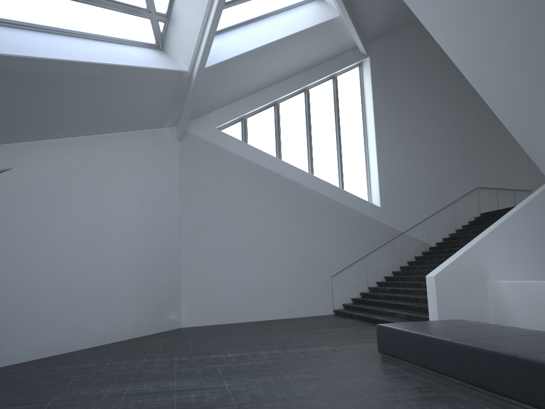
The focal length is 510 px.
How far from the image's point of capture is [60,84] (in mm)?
9870

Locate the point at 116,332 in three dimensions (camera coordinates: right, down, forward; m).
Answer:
(-3.69, 3.02, 11.98)

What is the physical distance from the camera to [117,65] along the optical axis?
11.0 meters

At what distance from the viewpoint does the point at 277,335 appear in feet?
38.9

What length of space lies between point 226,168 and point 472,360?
11.4 meters

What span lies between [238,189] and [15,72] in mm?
8285

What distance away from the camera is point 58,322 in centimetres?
1034

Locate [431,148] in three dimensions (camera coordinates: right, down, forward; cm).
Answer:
(637, -222, 2018)

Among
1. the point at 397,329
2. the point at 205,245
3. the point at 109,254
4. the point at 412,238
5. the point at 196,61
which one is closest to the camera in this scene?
the point at 397,329

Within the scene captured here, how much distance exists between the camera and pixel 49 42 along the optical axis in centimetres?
978

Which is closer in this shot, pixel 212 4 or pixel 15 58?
pixel 15 58

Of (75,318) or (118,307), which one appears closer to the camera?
(75,318)

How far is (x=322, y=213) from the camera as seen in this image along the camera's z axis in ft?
57.1

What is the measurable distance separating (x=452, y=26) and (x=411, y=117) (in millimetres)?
8935

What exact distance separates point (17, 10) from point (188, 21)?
4.51 metres

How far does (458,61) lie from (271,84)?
676 cm

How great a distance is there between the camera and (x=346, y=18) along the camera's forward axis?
53.9ft

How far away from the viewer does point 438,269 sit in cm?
1081

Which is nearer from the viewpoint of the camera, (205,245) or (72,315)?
(72,315)

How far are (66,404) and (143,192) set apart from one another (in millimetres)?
7954

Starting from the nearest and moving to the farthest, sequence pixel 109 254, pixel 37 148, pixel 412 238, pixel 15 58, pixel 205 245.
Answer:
pixel 15 58
pixel 37 148
pixel 109 254
pixel 205 245
pixel 412 238

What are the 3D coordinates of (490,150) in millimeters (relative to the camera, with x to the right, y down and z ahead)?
(9431, -2327, 21776)

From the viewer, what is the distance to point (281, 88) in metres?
17.4
